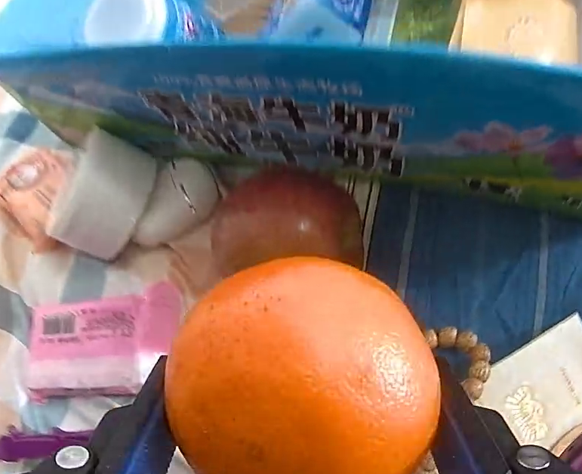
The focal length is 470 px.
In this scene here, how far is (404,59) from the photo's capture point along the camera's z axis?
0.119 meters

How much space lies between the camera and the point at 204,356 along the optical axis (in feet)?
0.293

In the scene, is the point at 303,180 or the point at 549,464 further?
the point at 303,180

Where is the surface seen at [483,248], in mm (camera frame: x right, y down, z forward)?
(82, 5, 188)

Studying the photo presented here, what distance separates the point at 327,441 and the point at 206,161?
0.174 m

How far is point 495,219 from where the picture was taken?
7.48 inches

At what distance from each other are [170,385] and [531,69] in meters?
0.119

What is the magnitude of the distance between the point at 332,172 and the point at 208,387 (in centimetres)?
13.7

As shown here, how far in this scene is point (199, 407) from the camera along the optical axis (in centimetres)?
8.7

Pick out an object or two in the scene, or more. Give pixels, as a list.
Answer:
- box [351, 126]
- purple clip [34, 444]
- apple [287, 217]

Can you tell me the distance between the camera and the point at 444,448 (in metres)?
0.089

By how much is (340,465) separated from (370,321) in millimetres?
29

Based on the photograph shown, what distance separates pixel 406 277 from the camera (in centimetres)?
19.4

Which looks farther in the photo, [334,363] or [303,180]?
[303,180]

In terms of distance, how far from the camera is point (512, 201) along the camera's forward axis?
0.604 ft

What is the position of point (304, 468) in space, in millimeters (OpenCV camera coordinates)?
(2, 44, 81)

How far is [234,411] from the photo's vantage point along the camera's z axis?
84 millimetres
